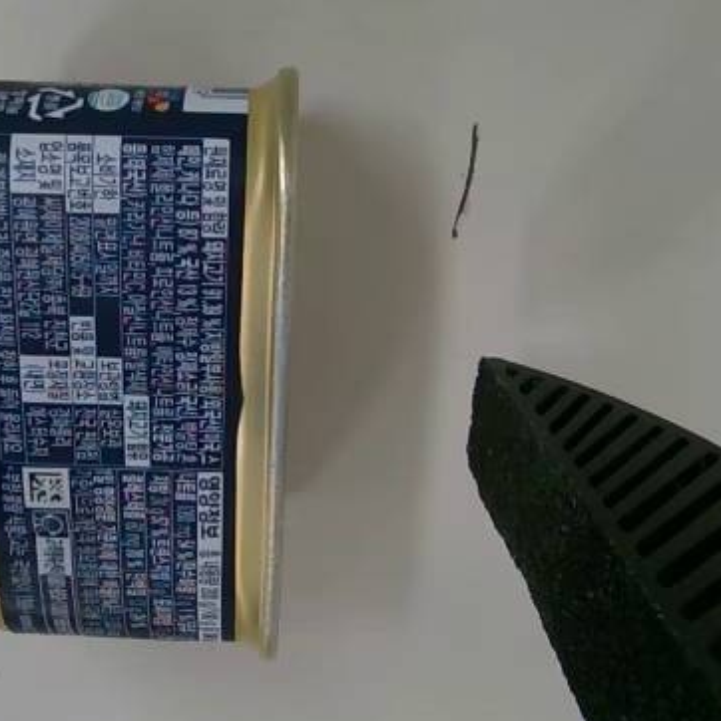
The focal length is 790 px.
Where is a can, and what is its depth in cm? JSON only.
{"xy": [120, 216], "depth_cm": 10.8}
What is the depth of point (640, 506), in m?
0.084
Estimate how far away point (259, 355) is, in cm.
11.4
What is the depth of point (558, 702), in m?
0.213
